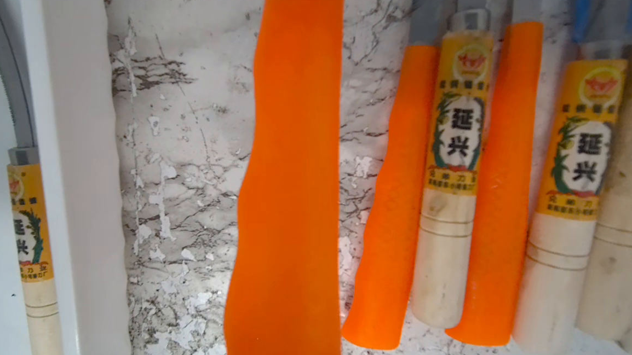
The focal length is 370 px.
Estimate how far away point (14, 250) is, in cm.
23.1
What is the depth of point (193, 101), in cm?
19.6
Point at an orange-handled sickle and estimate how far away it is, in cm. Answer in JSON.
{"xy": [373, 324], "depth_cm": 19.2}
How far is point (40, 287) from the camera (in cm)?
19.8
